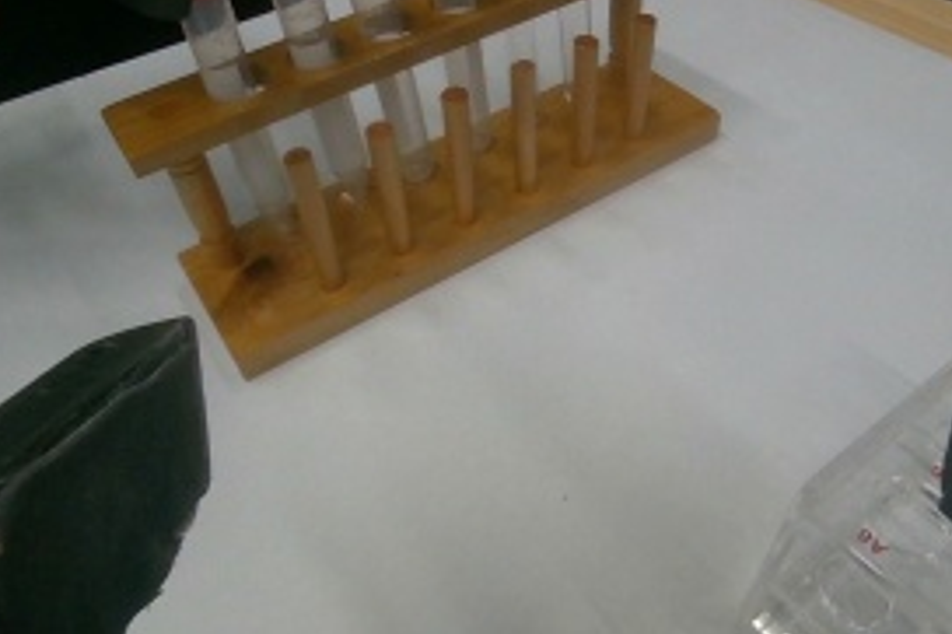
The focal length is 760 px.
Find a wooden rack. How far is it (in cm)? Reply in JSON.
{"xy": [292, 288], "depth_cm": 29.3}
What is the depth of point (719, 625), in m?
0.211
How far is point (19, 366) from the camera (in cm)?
29.4
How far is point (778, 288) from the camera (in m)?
0.296
